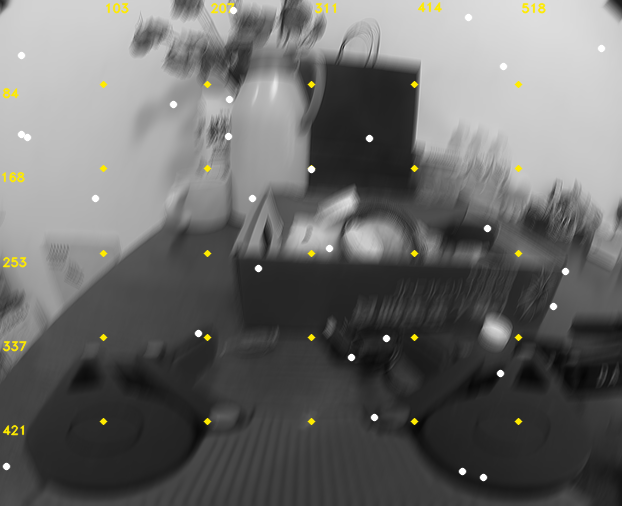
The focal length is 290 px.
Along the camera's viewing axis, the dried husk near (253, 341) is 20.4 cm out.
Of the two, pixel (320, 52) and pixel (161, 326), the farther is pixel (320, 52).
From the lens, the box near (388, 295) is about 21.2 cm away.
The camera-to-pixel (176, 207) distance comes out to 39.5 cm.
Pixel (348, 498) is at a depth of 3.6 cm.
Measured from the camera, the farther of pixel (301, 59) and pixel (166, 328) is pixel (301, 59).
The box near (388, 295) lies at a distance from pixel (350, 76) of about 49.5 cm.
